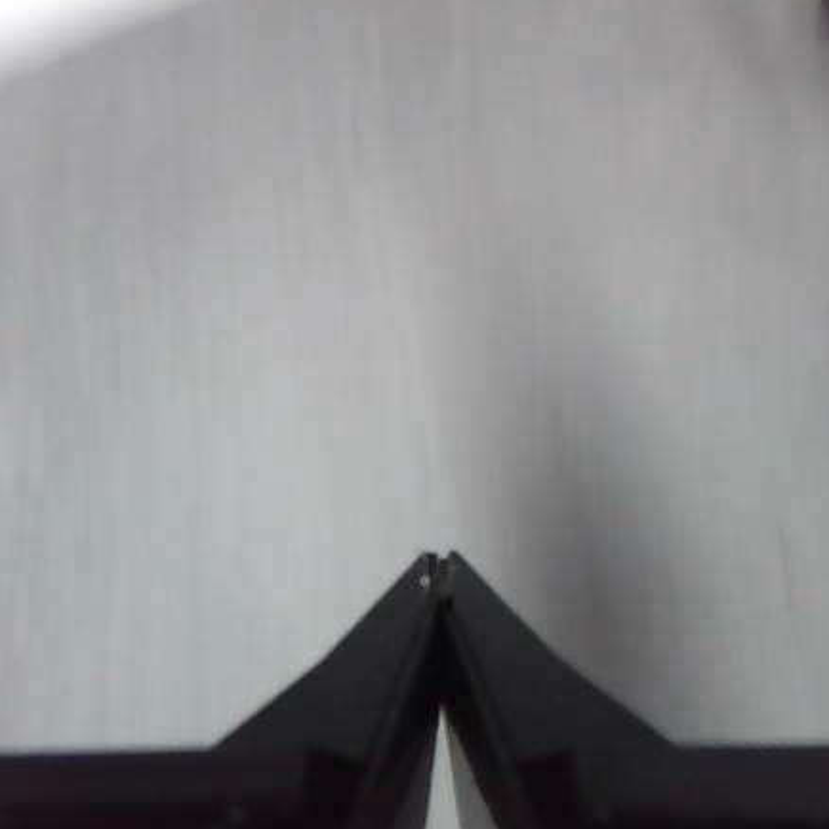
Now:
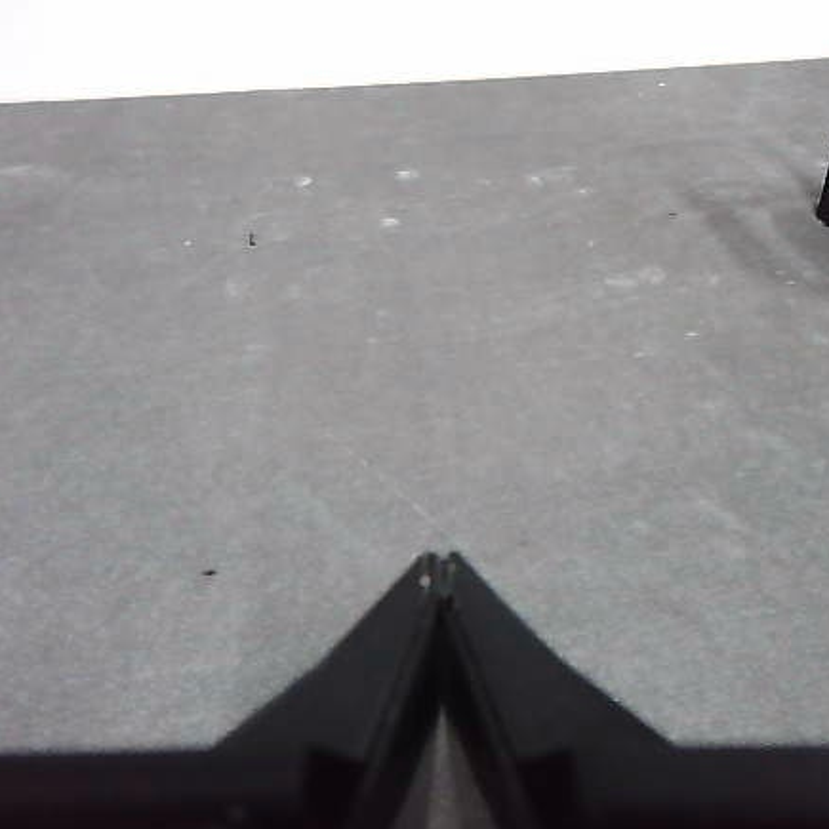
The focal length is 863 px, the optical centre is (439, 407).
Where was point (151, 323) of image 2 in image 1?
[306, 326]
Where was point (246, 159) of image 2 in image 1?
[310, 116]
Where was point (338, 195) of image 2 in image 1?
[397, 146]
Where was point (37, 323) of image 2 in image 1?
[229, 344]
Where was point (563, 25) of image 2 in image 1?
out of view
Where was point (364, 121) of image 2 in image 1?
[393, 34]
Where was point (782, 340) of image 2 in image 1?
[769, 240]
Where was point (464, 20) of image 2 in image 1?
out of view
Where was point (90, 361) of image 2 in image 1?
[280, 372]
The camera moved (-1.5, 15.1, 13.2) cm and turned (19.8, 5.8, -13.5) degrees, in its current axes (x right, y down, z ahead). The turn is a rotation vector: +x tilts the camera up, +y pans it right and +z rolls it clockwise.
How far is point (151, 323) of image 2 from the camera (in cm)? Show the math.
Same point in image 1: (306, 326)
Lens distortion: small
Without the rotation = (306, 326) rotated by (-19.8, -5.8, 13.5) degrees = (198, 587)
Disparity in y = 587 − 323 = 264 px
Pixels from centre = 587 − 407 = 180 px
Depth = (focal length × move down − pixels from centre × move ahead) ÷ disparity = (863 × 15.1 − 180 × 13.2) ÷ 264 = (13031.3 − 2376) ÷ 264 = 10655.3 ÷ 264 = 40.4 cm
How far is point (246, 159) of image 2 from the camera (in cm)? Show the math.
Same point in image 1: (310, 116)
Lens distortion: small
Without the rotation = (310, 116) rotated by (-19.8, -5.8, 13.5) degrees = (264, 389)
Disparity in y = 389 − 159 = 230 px
Pixels from centre = 389 − 407 = -18 px
Depth = (focal length × move down − pixels from centre × move ahead) ÷ disparity = (863 × 15.1 − (-18) × 13.2) ÷ 230 = (13031.3 − (-237.6)) ÷ 230 = 13268.9 ÷ 230 = 57.7 cm
